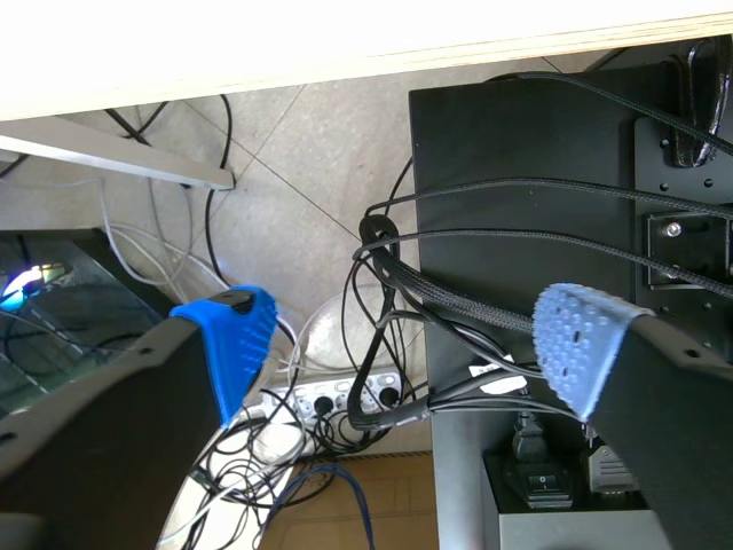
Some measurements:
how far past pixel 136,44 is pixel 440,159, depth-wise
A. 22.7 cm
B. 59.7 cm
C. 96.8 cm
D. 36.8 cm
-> A
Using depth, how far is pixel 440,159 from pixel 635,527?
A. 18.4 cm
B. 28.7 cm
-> B
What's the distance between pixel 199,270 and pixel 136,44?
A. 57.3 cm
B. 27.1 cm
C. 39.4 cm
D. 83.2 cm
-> D
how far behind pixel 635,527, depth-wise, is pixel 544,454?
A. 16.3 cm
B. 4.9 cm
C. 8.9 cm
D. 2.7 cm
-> B
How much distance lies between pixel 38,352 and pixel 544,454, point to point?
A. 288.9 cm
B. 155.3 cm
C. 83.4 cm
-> C
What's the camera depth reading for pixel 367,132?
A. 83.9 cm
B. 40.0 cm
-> A
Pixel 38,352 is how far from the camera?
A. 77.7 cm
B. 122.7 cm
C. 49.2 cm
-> A
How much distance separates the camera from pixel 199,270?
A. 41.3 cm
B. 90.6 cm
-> B
